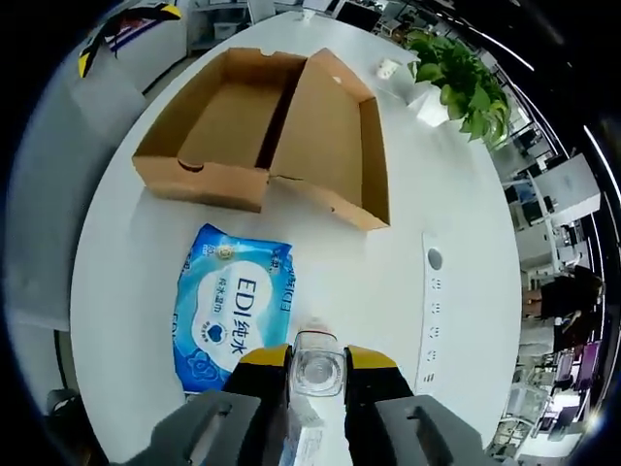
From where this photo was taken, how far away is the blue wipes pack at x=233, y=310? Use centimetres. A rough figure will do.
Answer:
18 cm.
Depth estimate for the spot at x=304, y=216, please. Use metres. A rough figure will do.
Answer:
0.27 m.
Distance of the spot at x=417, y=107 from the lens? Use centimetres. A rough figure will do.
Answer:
43 cm.
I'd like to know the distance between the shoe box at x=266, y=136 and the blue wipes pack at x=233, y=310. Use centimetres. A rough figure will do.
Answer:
25 cm.
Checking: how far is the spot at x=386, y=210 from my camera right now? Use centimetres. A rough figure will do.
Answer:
26 cm.
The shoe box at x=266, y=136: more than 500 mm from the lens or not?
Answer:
No.
